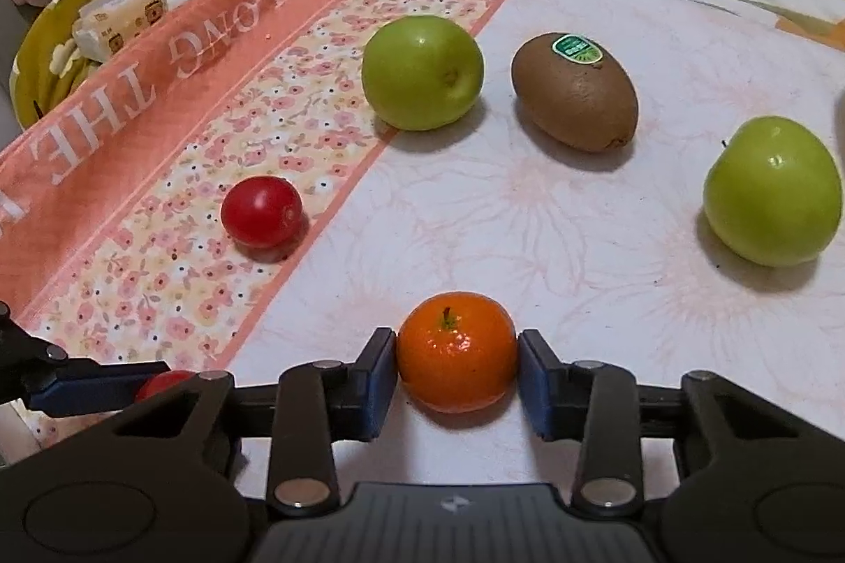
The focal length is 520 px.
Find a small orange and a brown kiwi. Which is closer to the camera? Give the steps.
Small orange: pixel (457, 360), depth ≈ 12.8 cm
Brown kiwi: pixel (575, 91), depth ≈ 20.3 cm
Depths: 12.8 < 20.3
Closer to the camera: small orange
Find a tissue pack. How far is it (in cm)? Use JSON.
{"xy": [120, 19], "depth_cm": 63.9}
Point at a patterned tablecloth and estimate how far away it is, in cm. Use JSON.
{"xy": [585, 222], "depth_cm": 20.1}
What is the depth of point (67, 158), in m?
0.21
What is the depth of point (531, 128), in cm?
23.7
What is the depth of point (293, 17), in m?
0.33
